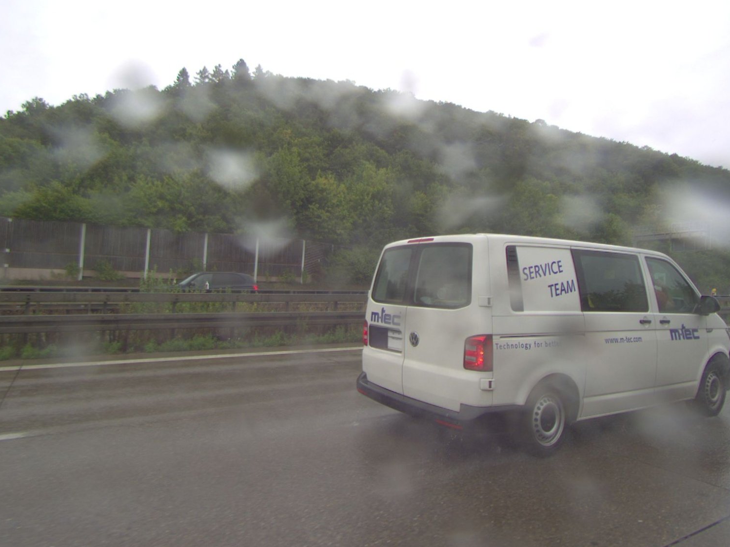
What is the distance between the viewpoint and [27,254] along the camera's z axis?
28.6 m

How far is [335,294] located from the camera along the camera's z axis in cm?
346

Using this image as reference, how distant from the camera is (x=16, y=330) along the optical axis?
27.9 feet

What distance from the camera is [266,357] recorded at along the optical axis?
1082cm

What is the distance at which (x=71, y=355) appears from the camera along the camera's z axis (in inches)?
334

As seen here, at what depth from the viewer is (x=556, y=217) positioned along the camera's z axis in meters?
59.5

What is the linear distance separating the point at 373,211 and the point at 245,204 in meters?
14.3

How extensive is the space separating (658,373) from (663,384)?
0.75ft

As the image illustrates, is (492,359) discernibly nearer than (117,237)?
Yes

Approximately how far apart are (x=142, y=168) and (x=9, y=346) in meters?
34.5

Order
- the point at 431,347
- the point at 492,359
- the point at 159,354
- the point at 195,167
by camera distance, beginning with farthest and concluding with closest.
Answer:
the point at 195,167, the point at 159,354, the point at 492,359, the point at 431,347

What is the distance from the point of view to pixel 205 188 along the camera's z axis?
3592cm

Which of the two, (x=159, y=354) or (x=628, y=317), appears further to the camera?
(x=159, y=354)

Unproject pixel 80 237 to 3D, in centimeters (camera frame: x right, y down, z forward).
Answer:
(-1853, -226, 3020)

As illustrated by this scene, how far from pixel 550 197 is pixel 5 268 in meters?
55.3

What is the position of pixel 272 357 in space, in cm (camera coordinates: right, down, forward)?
(-214, 186, 1088)

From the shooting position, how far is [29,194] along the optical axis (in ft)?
95.8

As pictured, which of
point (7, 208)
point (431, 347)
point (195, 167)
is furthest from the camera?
point (195, 167)

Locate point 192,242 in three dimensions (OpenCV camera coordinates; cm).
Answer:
(-1252, -217, 3419)

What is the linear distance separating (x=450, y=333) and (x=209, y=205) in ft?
112

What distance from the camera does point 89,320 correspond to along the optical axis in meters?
8.90

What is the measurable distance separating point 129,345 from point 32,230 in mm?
25612

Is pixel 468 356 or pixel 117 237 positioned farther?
pixel 117 237
